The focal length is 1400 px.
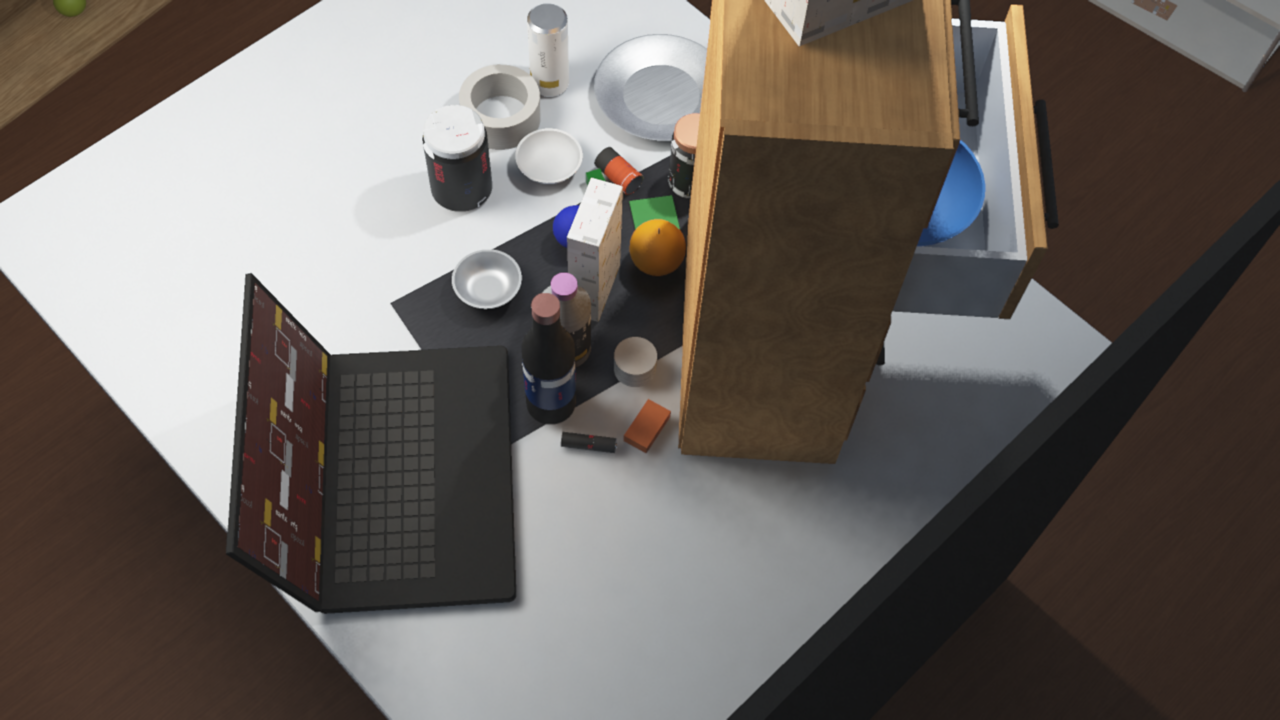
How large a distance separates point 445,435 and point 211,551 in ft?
2.980

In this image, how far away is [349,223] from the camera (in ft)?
5.934

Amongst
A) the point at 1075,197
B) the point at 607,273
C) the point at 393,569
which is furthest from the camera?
the point at 1075,197

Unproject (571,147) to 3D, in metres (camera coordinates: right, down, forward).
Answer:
(-0.091, -0.283, 1.861)

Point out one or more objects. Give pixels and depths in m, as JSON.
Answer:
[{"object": "battery", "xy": [618, 170], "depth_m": 1.822}, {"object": "laptop", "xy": [370, 469], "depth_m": 1.630}]

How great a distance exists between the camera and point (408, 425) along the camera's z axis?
165.8cm

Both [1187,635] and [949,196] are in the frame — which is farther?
[1187,635]

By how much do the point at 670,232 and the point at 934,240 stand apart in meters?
0.432

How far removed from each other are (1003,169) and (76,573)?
1715 mm

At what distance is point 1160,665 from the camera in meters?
2.332

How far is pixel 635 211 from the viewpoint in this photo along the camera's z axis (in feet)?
5.988

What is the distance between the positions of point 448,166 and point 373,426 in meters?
0.336

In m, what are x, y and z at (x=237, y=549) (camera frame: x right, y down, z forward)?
(-0.399, 0.188, 1.387)

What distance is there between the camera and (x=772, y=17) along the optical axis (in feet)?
3.885

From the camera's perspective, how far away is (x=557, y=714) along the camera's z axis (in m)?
1.515

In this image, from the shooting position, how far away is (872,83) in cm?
115.3

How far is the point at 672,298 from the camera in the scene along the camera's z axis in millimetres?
1768

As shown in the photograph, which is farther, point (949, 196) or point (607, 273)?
point (607, 273)
